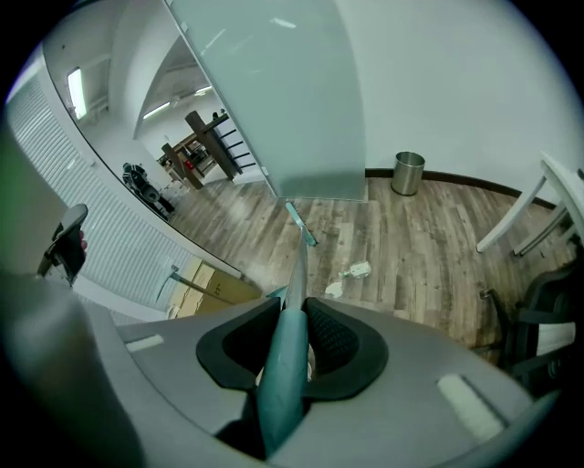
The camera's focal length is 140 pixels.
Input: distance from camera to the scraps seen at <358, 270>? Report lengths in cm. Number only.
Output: 75.6
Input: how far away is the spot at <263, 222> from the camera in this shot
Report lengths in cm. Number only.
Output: 131.8
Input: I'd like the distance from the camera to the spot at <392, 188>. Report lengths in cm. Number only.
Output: 102.9
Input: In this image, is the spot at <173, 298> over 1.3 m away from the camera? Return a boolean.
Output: False
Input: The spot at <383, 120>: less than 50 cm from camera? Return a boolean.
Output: False
